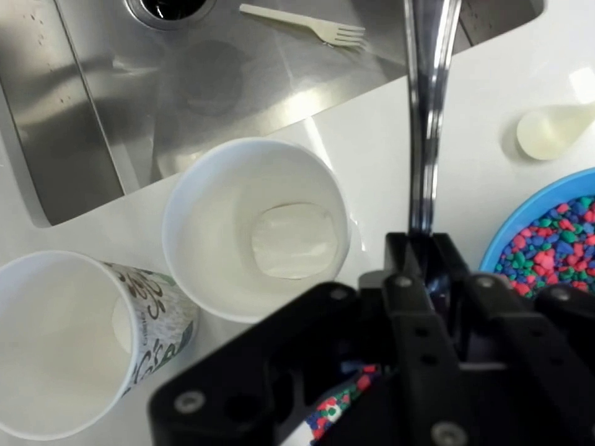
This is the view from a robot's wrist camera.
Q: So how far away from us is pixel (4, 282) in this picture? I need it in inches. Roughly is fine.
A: 9 in
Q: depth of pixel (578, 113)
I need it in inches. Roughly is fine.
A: 12 in
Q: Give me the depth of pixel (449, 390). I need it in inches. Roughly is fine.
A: 3 in
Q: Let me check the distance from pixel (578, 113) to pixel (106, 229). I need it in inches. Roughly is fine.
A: 14 in
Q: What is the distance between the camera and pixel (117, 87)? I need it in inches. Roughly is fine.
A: 21 in
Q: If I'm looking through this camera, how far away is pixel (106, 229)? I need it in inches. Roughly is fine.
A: 14 in
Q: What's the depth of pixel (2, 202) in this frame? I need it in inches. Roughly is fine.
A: 14 in
